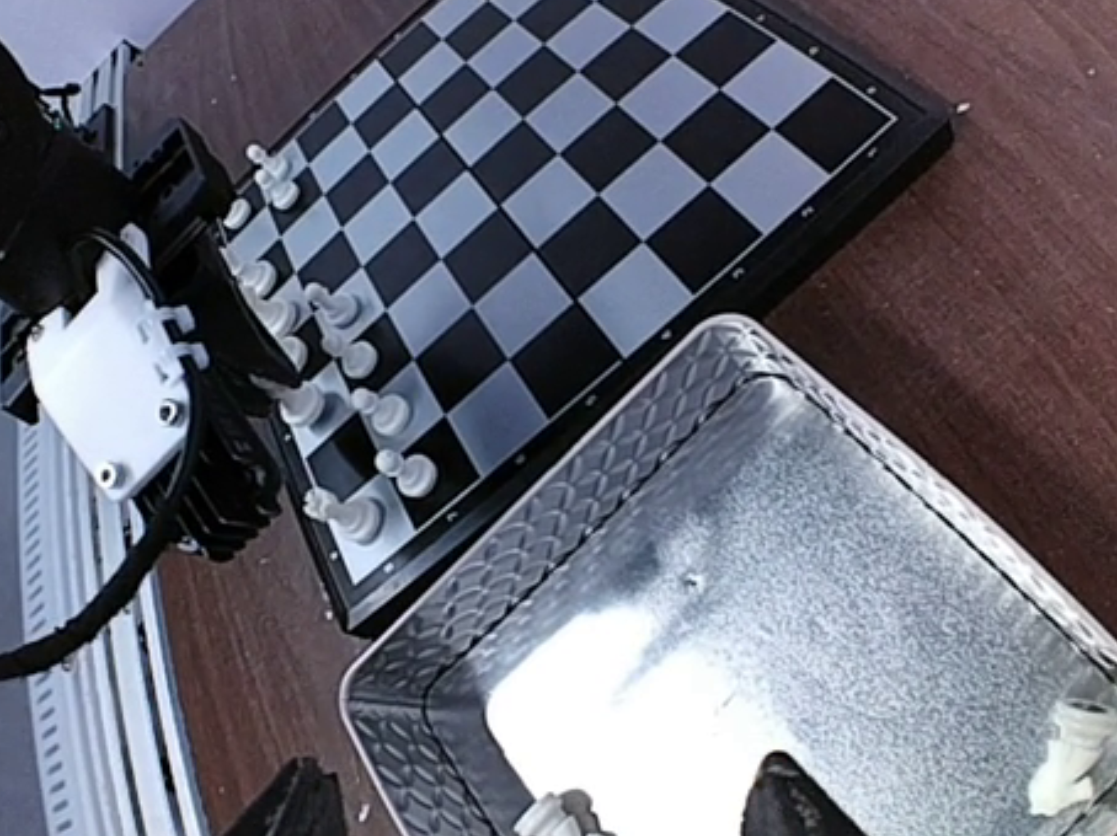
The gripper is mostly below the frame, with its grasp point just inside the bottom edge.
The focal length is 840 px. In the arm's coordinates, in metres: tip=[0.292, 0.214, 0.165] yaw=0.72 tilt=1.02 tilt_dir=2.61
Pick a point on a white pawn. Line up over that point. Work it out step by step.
White pawn: at (417, 475)
Where the gripper would land: (784, 779)
Error right in the image ≈ -0.116 m
Error up in the image ≈ 0.112 m
Image right, in the arm's axes = (cos(yaw), sin(yaw)) = (cos(0.72), sin(0.72)) = (0.752, 0.659)
Image up, in the arm's axes = (-sin(yaw), cos(yaw)) = (-0.659, 0.752)
Move = error right * image right + error up * image up = -0.116 * (0.752, 0.659) + 0.112 * (-0.659, 0.752) = (-0.161, 0.008) m
Goal = tip + move = (0.292, 0.214) + (-0.161, 0.008) = (0.131, 0.222) m
Length of the move = sqrt((-0.161)^2 + 0.008^2) = 0.161 m
Lined up before the move (within 0.02 m)? 0.161 >= 0.02, so no
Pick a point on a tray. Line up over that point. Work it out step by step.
Tray: at (739, 579)
Where the gripper would land: (784, 779)
Error right in the image ≈ -0.008 m
Error up in the image ≈ 0.062 m
Image right, in the arm's axes = (cos(yaw), sin(yaw)) = (cos(0.72), sin(0.72)) = (0.752, 0.659)
Image up, in the arm's axes = (-sin(yaw), cos(yaw)) = (-0.659, 0.752)
Move = error right * image right + error up * image up = -0.008 * (0.752, 0.659) + 0.062 * (-0.659, 0.752) = (-0.047, 0.041) m
Goal = tip + move = (0.292, 0.214) + (-0.047, 0.041) = (0.245, 0.255) m
Length of the move = sqrt((-0.047)^2 + 0.041^2) = 0.062 m
Lined up before the move (within 0.02 m)? 0.062 >= 0.02, so no
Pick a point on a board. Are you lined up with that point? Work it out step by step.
Board: at (601, 151)
Where the gripper would land: (784, 779)
Error right in the image ≈ -0.035 m
Error up in the image ≈ 0.230 m
Image right, in the arm's axes = (cos(yaw), sin(yaw)) = (cos(0.72), sin(0.72)) = (0.752, 0.659)
Image up, in the arm's axes = (-sin(yaw), cos(yaw)) = (-0.659, 0.752)
Move = error right * image right + error up * image up = -0.035 * (0.752, 0.659) + 0.230 * (-0.659, 0.752) = (-0.178, 0.150) m
Goal = tip + move = (0.292, 0.214) + (-0.178, 0.150) = (0.114, 0.364) m
Length of the move = sqrt((-0.178)^2 + 0.150^2) = 0.233 m
Lined up (within 0.02 m)? 0.233 >= 0.02, so no
